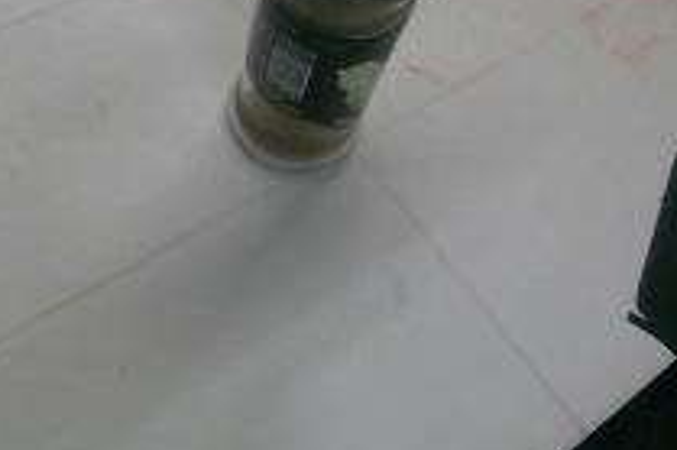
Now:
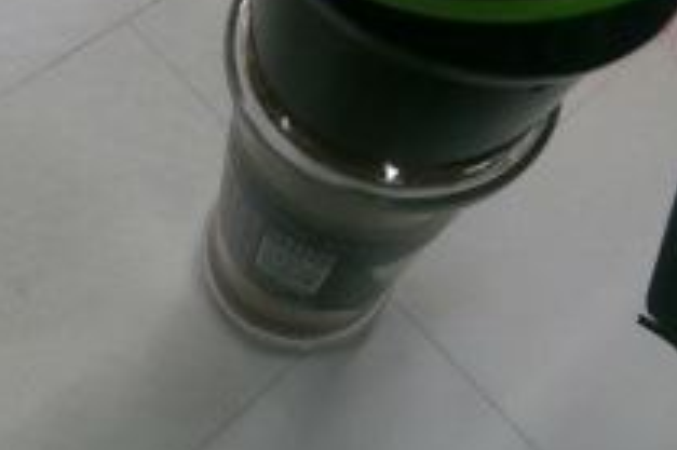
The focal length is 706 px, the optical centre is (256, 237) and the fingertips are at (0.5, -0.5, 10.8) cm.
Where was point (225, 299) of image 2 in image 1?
[242, 128]
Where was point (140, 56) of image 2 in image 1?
out of view
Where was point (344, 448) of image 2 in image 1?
[312, 239]
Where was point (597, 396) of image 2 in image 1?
[498, 237]
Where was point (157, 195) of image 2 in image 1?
[202, 66]
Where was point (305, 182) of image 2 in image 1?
out of view
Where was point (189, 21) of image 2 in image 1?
out of view
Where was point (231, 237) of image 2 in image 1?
[253, 65]
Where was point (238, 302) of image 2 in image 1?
[251, 126]
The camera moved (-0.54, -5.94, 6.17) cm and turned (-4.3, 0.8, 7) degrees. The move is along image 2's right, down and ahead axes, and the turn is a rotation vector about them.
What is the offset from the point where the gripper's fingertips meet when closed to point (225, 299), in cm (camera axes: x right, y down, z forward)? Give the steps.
Match in image 1: (242, 128)
Lens distortion: small
Without the rotation = (242, 128) rotated by (4.3, -0.8, -7) degrees = (215, 76)
Parallax in y = 76 − 299 = -223 px
Pixels from centre = 76 − 237 = -161 px
Depth = (focal length × move down − pixels from centre × move ahead) ÷ parallax = (706 × (-5.94) − (-161) × 6.17) ÷ (-223) = (-4193.64 − (-993.37)) ÷ (-223) = -3200.27 ÷ (-223) = 14.4 cm
Right of the camera = (x − centre x) × depth ÷ focal length = (225 − 256) × 14.4 ÷ 706 = -0.6 cm
Down from the camera = (y − centre y) × depth ÷ focal length = (299 − 237) × 14.4 ÷ 706 = 1.3 cm
Offset = (right, down, depth) − fingertips = (-0.6, 1.3, 14.4) − (0.5, -0.5, 10.8) = (-1.1, 1.8, 3.6) cm
Is that point where the fingertips would close? no
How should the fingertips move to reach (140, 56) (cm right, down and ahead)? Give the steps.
Match in image 1: out of view, so can't triangulate
Depth ≈ 17.3 cm
Right of the camera = (x − centre x) × depth ÷ focal length = (140 − 256) × 17.3 ÷ 706 = -2.8 cm
Down from the camera = (y − centre y) × depth ÷ focal length = (56 − 237) × 17.3 ÷ 706 = -4.4 cm
Offset = (right, down, depth) − fingertips = (-2.8, -4.4, 17.3) − (0.5, -0.5, 10.8) = (-3.3, -3.9, 6.5) cm
Is that point where the fingertips would close? no
